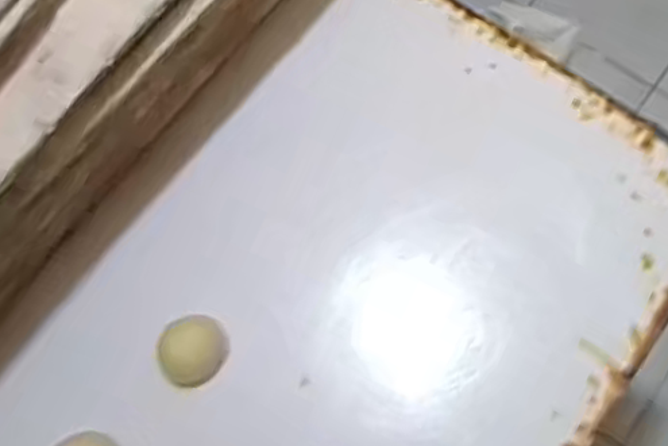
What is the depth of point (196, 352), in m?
0.590
